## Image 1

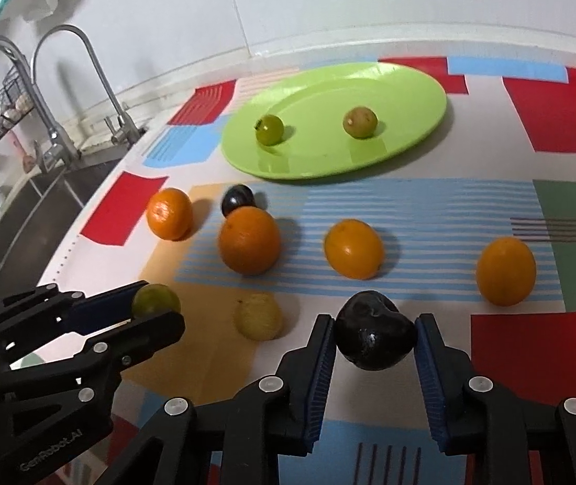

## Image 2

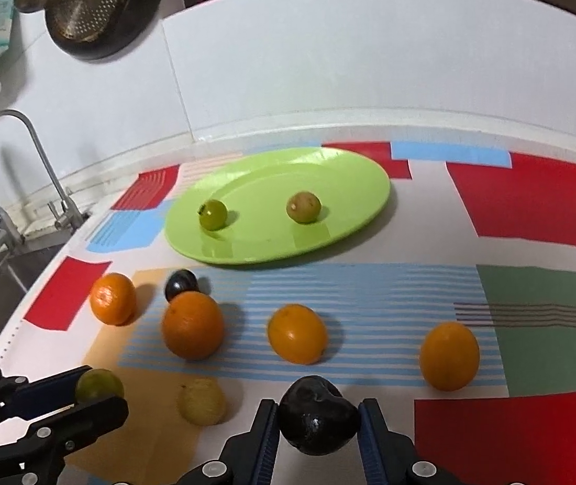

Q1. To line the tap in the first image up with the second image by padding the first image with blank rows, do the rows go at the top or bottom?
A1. top

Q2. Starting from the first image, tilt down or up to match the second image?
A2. up

